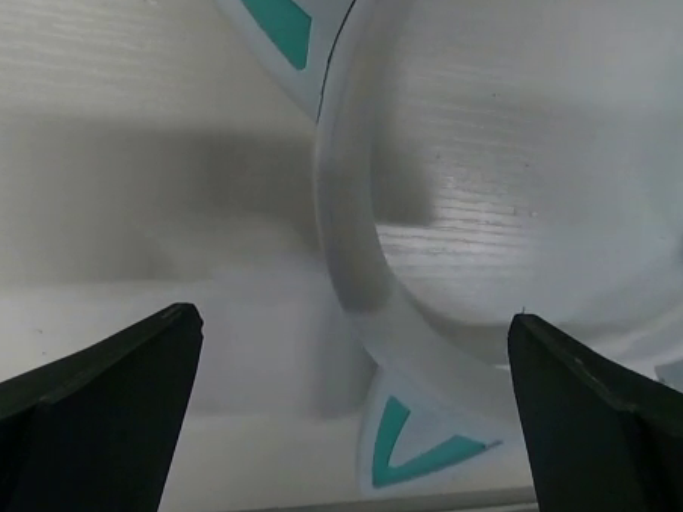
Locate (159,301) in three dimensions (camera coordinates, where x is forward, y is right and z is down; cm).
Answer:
(16.7, -5.0, 1.3)

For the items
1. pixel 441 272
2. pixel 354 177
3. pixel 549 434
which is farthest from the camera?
pixel 441 272

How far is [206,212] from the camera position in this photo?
15.7cm

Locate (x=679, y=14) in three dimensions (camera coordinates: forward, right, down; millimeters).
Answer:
(155, 92, -66)

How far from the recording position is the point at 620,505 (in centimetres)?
7.8

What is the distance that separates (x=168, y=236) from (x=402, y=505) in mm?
140

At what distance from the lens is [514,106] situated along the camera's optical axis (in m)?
0.159

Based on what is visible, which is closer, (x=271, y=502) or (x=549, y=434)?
(x=549, y=434)

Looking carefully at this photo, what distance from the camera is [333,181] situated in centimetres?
15.1

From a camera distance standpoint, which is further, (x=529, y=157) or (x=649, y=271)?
(x=649, y=271)

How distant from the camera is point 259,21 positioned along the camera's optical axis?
12.3 cm

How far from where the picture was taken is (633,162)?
0.174 metres

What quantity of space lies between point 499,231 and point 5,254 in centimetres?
13.4

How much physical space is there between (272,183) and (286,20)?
0.149ft

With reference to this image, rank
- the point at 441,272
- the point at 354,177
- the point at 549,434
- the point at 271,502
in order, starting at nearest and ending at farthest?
1. the point at 549,434
2. the point at 354,177
3. the point at 441,272
4. the point at 271,502

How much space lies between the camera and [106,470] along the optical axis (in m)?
0.102

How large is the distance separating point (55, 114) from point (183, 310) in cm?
5.4

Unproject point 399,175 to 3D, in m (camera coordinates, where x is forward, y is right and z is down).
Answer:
(0.162, 0.016, -0.022)

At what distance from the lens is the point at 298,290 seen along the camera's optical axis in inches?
6.82

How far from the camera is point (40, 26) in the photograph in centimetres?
13.1

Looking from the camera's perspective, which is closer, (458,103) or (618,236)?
(458,103)

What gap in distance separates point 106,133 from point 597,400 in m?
0.121

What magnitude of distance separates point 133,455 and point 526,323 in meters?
0.084
